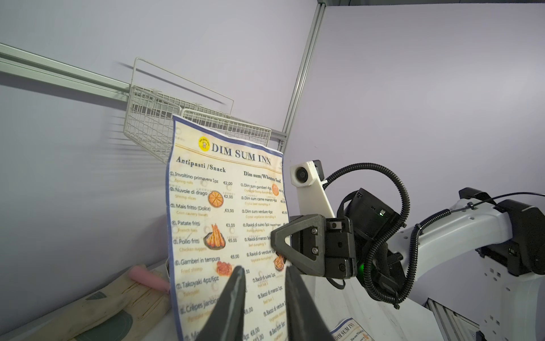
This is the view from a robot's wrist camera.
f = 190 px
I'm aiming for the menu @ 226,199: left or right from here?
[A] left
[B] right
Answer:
A
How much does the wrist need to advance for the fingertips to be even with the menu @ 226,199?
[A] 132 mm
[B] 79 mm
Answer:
B
